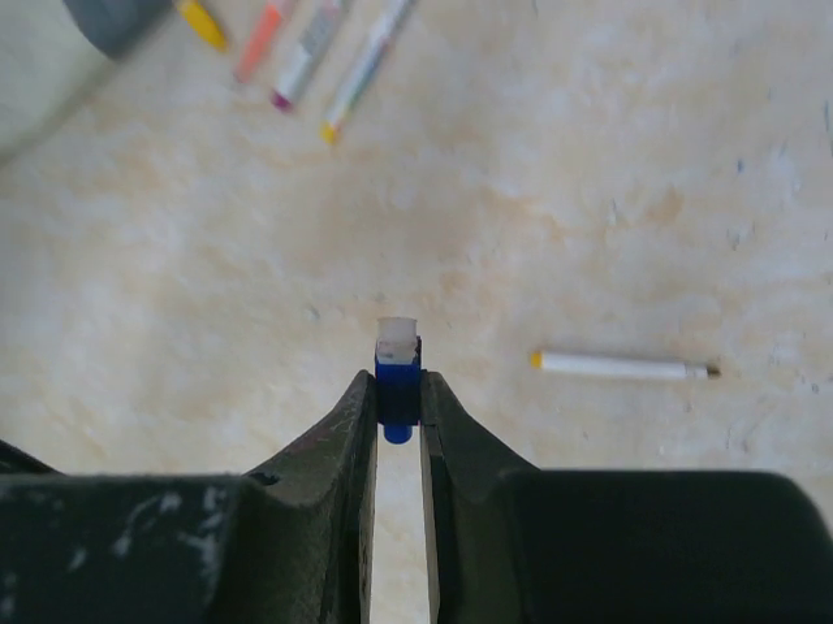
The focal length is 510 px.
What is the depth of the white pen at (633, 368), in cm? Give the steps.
Real size ≈ 8.9 cm
Edges: (531, 361), (720, 374)
Apparent size = √((720 - 531)² + (374 - 361)²) = 189 px
Depth = focal length × real size / apparent size = 510 × 8.9 / 189 = 24.0 cm
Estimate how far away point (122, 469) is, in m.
0.333
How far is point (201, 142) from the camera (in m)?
0.318
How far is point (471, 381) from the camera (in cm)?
27.4
